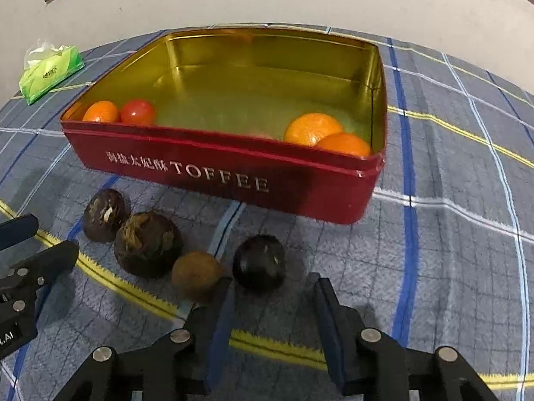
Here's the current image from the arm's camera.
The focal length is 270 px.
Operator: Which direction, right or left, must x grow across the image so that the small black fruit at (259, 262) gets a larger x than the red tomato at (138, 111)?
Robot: Right.
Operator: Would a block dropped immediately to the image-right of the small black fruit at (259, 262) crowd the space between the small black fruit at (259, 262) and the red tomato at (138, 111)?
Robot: No.
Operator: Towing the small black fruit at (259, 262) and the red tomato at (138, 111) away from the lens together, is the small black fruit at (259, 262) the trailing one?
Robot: Yes.
